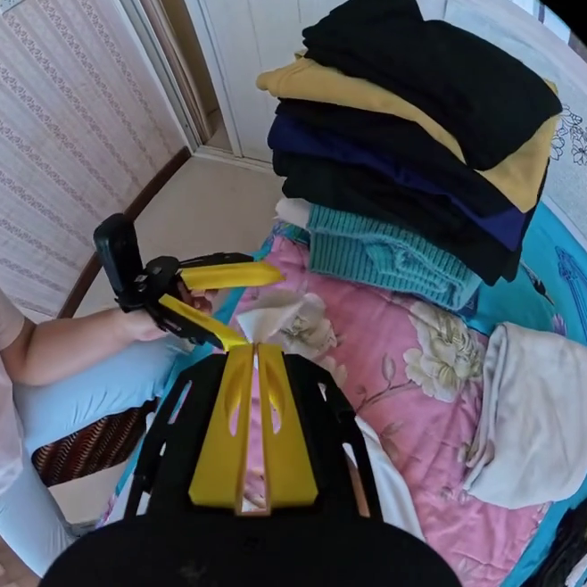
Quick one: depth of point (332, 278) in cm? Tell me briefly.
Answer: Somewhere near 41.6 cm.
Which is the closer of the two, point (455, 433) or point (397, 234)? Answer in a sentence.
Answer: That's point (397, 234).
Could you check if point (369, 227) is closer to the camera than 49 cm?
Answer: yes
What depth would a depth sensor at the camera report for point (341, 257) in cm? Answer in a sentence.
Answer: That's 35.5 cm.
Distance of point (399, 442) from the lens in cm? Answer in a sentence.
Answer: Point (399, 442) sits about 32.6 cm away.
